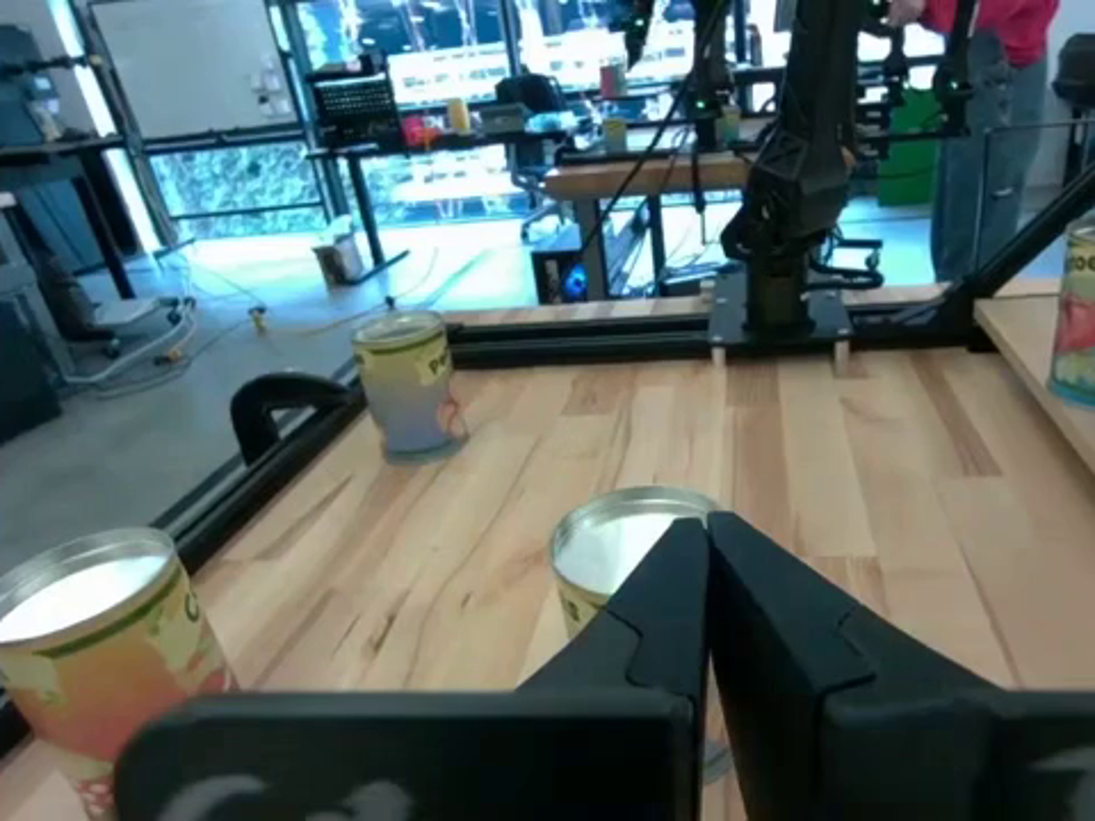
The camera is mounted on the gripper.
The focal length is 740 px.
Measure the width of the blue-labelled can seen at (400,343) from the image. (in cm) 6.1 centimetres.
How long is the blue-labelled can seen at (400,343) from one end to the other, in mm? 110 millimetres.
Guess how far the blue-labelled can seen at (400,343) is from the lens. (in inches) 20.1 inches.
